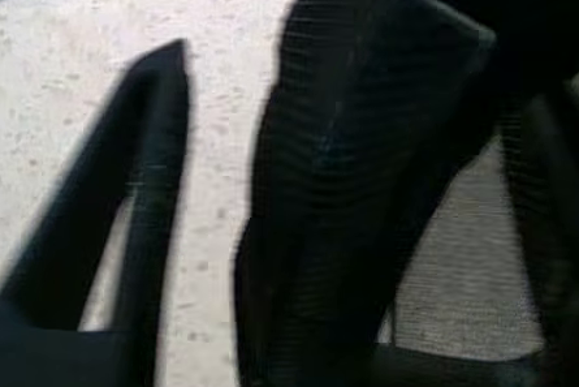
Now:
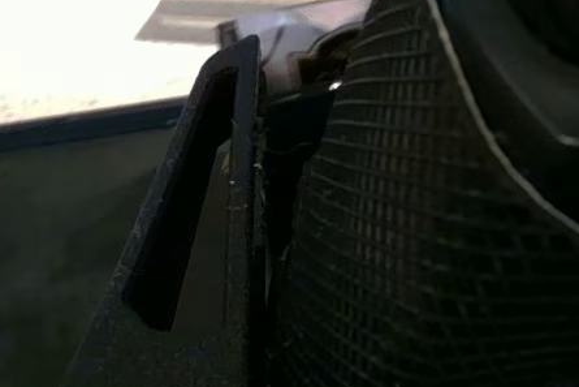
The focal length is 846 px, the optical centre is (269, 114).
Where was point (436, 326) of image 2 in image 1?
on the gripper
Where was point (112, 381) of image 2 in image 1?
on the gripper
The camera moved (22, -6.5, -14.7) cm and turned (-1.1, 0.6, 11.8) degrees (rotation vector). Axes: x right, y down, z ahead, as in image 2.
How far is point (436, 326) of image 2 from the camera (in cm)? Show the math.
In image 1: it moves with the camera, so can't triangulate
Depth by eye ≈ 6.6 cm
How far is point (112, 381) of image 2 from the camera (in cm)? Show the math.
In image 1: it moves with the camera, so can't triangulate
Depth by eye ≈ 8.0 cm
